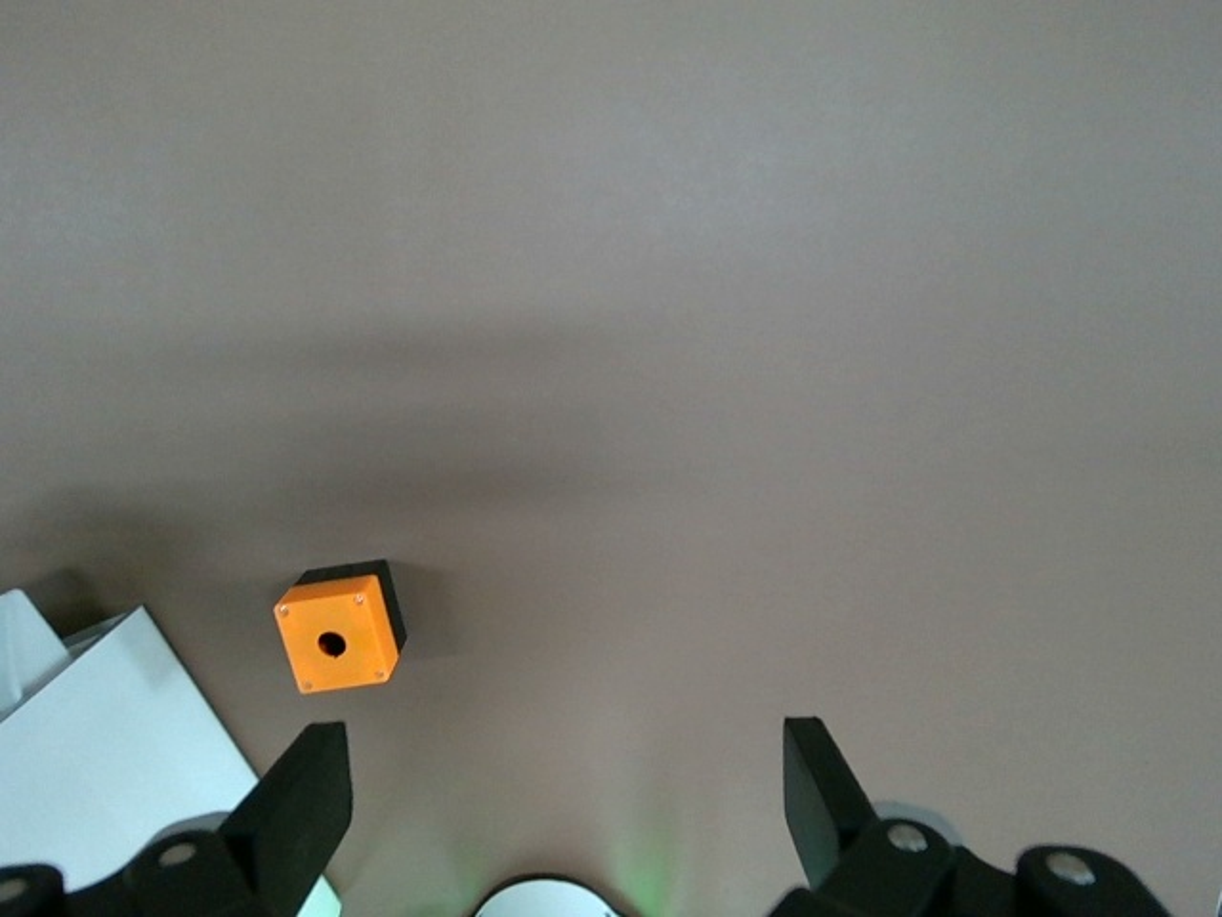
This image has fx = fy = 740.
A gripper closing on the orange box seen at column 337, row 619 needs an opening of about 9.1 cm.
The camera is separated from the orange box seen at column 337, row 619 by 56.1 cm.
